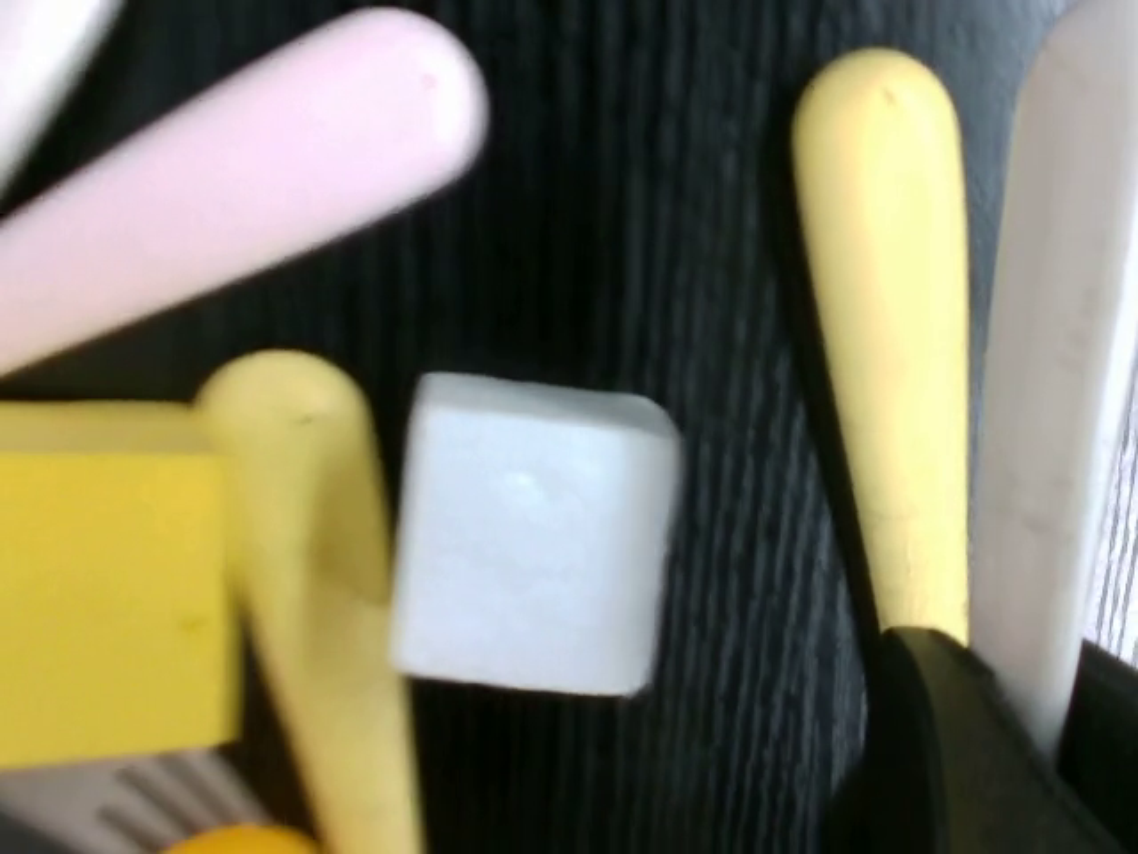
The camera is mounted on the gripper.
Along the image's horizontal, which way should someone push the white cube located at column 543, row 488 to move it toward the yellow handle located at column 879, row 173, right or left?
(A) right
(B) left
A

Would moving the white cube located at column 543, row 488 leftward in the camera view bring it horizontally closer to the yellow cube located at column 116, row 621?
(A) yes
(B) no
A

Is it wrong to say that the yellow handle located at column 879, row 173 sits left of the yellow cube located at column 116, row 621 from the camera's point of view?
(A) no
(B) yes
B

